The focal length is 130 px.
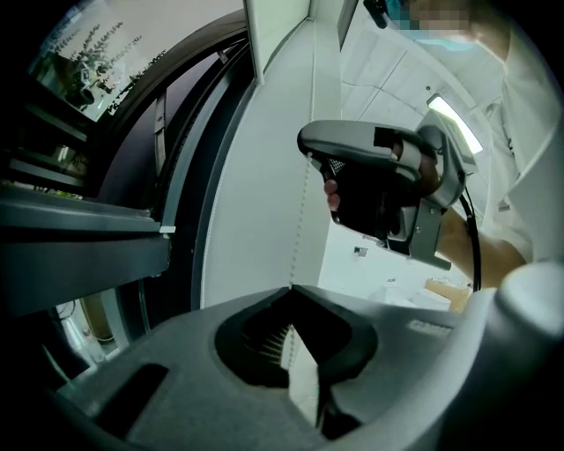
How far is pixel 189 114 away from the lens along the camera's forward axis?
166 millimetres

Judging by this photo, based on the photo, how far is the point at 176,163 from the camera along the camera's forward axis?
0.162 metres

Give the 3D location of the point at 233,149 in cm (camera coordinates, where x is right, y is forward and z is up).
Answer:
(-10.7, 24.5, 15.8)

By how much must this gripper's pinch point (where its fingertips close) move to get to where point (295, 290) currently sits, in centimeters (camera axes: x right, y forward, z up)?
(0.1, -1.2, 0.2)

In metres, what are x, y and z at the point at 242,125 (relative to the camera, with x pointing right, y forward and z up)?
(-0.092, 0.248, 0.221)

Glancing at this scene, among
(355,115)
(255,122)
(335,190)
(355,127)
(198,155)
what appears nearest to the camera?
(355,127)

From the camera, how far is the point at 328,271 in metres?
1.689

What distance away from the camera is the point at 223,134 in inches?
8.23

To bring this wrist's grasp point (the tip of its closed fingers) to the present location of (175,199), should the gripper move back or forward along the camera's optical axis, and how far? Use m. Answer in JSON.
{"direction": "forward", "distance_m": 0.068}

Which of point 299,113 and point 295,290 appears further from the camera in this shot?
point 299,113

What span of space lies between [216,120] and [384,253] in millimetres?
2312

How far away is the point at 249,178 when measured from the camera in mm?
246

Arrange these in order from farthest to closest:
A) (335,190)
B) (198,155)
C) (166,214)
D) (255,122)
(255,122), (198,155), (166,214), (335,190)

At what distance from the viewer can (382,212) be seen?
0.395 feet

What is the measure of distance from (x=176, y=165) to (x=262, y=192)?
154mm

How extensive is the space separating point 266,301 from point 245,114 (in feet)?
1.177

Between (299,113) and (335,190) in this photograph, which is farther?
(299,113)

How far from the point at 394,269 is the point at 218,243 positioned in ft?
7.882

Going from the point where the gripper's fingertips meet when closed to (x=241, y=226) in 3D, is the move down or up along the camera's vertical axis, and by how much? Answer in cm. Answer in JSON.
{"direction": "up", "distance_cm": 4.9}

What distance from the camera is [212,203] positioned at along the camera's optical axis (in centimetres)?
23.4

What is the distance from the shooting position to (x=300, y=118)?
256mm

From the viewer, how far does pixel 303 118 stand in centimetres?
25.6

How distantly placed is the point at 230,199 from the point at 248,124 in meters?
0.176

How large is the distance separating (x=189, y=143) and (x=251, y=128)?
0.137 meters

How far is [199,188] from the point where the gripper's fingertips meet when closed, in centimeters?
21.5

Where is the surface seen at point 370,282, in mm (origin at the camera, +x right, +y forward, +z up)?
(1250, 1643, -838)
